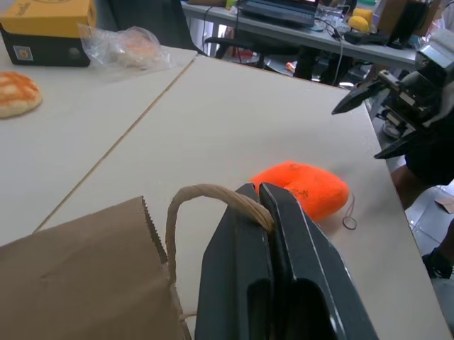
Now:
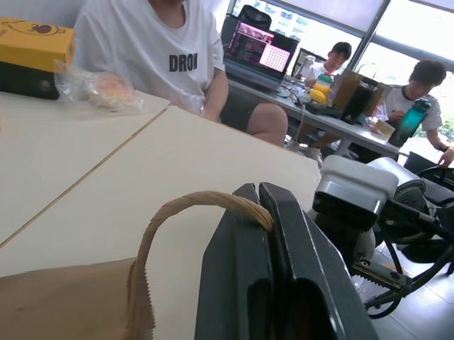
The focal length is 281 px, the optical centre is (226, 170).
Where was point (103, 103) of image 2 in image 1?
[132, 62]
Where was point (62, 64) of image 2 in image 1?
[86, 28]
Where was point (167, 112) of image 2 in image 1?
[195, 64]
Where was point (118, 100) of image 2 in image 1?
[146, 57]
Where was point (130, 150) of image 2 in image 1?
[163, 104]
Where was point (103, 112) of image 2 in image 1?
[133, 71]
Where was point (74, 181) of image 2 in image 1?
[116, 139]
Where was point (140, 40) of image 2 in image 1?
out of view
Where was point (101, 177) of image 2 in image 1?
[140, 132]
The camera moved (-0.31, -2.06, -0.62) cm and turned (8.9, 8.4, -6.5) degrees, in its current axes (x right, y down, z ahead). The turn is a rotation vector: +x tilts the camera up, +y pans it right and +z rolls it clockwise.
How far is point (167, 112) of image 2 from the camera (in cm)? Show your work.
Match in image 1: (195, 64)
Lens distortion: small
With the camera's turn undone = (195, 64) rotated by (-8.9, -8.4, 6.5) degrees = (164, 105)
Parallax in y = 105 - 112 = -7 px, too small to triangulate
Estimated depth: about 70.3 cm
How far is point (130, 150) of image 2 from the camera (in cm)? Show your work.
Match in image 1: (163, 104)
Lens distortion: small
With the camera's turn undone = (163, 104) rotated by (-8.9, -8.4, 6.5) degrees = (126, 138)
Parallax in y = 138 - 150 = -12 px
Pixels from centre = 138 - 170 = -32 px
Depth = (focal length * move down - pixels from centre * move ahead) / parallax = (281 * (-2.06) - (-32) * (-0.62)) / (-12) = (-578.86 - 19.84) / (-12) = -598.7 / (-12) = 49.9 cm
